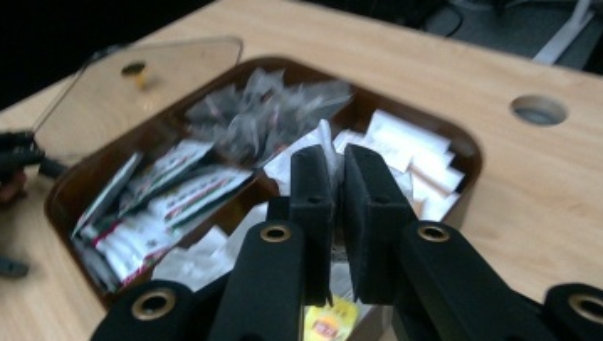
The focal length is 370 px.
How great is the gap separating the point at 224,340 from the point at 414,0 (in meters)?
1.773

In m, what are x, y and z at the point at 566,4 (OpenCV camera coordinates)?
(1.214, -0.761, 1.654)

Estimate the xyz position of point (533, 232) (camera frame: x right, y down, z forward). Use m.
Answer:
(0.173, 0.046, 0.274)

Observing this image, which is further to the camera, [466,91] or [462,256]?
[466,91]

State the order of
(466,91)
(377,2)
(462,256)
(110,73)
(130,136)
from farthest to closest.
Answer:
1. (377,2)
2. (110,73)
3. (466,91)
4. (130,136)
5. (462,256)

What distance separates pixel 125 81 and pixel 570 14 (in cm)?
194.1

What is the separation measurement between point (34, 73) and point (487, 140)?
104.5cm

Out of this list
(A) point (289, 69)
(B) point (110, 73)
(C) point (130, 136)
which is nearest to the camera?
(C) point (130, 136)

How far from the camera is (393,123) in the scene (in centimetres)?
31.2

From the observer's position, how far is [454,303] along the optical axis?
0.054 metres

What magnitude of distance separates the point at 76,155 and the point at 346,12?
1.360 m

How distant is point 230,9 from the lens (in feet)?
2.089

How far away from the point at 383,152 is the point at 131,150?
0.721 feet

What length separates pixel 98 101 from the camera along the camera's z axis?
479mm

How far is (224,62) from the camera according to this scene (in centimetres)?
50.4

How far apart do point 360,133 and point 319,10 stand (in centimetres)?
33.4

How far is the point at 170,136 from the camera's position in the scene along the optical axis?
344 mm

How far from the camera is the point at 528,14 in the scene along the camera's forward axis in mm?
1684

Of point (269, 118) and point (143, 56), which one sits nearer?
point (269, 118)

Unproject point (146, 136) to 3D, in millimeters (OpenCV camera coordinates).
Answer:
(-141, -31, 330)

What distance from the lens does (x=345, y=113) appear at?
0.325m

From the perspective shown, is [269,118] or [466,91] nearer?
[269,118]

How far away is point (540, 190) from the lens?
29.9 cm
